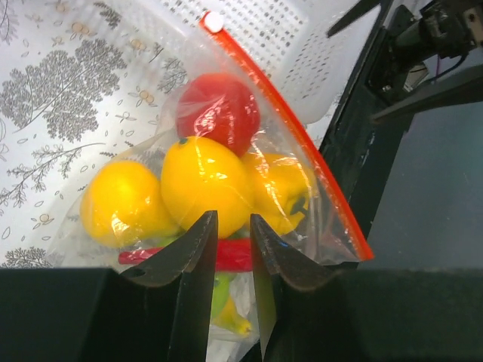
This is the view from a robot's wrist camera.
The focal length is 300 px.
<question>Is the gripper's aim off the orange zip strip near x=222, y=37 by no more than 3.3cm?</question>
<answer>Yes.</answer>
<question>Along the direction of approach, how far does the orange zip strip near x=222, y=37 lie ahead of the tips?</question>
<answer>About 17.3cm.</answer>
